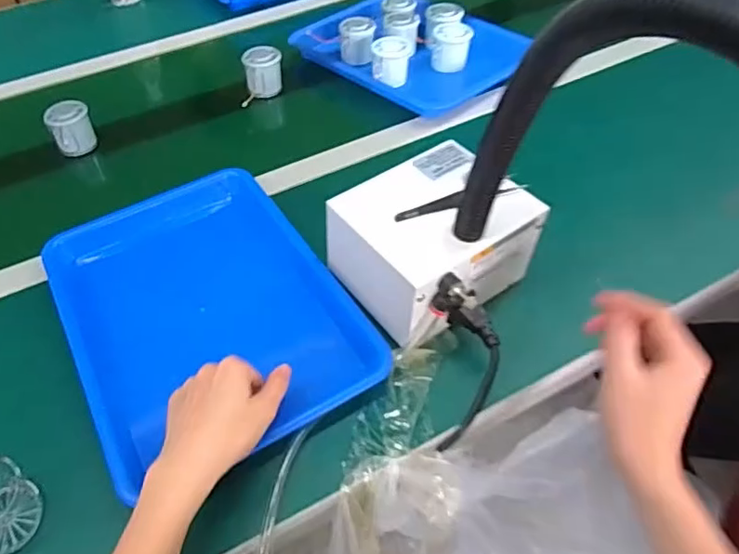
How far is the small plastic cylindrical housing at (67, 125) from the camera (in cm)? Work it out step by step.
Edges: (61, 101), (79, 158)
Physical span ≈ 8.2 cm
Span in pixels = √((79 − 61)² + (158 − 101)²) = 60 px
Focal length ≈ 560 px
Depth = focal length × physical span ÷ span in pixels = 560 × 8.2 ÷ 60 = 76.5 cm
